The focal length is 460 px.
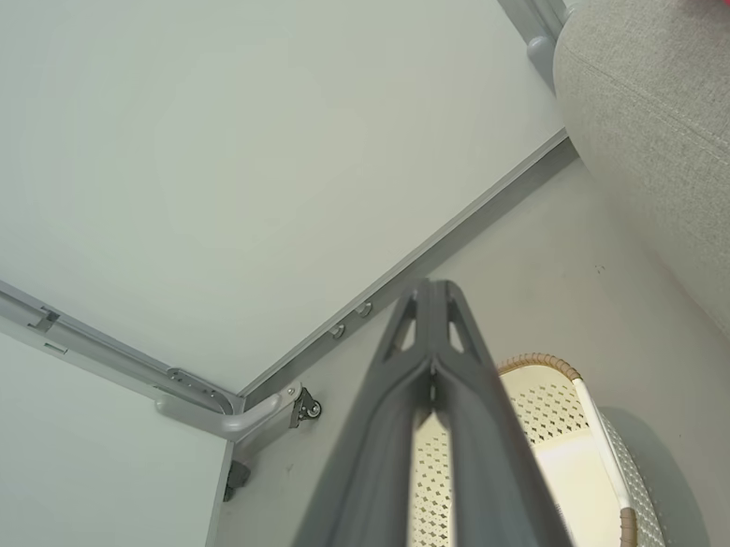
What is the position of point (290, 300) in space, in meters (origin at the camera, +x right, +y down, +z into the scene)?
(-0.142, 0.053, 0.919)

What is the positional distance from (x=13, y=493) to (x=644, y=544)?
0.776m

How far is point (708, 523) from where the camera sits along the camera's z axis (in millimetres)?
369

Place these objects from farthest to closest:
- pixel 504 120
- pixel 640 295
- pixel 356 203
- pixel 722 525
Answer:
pixel 356 203 > pixel 504 120 > pixel 640 295 > pixel 722 525

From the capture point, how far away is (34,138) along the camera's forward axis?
2.328ft

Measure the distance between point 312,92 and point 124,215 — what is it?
0.378 meters

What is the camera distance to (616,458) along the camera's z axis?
336 mm

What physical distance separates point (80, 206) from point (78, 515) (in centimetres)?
46.9

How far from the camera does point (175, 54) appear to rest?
0.648m

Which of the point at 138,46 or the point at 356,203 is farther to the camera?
the point at 356,203

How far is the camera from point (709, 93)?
0.221 metres

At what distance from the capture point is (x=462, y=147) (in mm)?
740

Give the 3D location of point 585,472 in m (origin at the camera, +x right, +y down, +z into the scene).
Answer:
(0.236, 0.215, 0.474)

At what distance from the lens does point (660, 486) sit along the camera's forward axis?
415 millimetres

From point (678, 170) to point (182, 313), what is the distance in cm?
87.6

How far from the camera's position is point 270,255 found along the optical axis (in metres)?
0.854

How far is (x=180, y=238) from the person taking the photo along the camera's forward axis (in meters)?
0.825

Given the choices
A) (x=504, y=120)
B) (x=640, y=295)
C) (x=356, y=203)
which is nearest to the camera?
(x=640, y=295)

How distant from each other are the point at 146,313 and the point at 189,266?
0.489ft

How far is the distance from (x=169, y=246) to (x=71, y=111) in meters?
0.252

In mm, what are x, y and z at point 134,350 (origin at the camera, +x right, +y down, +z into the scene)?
(-457, 153, 969)

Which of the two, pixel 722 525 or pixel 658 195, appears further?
pixel 722 525
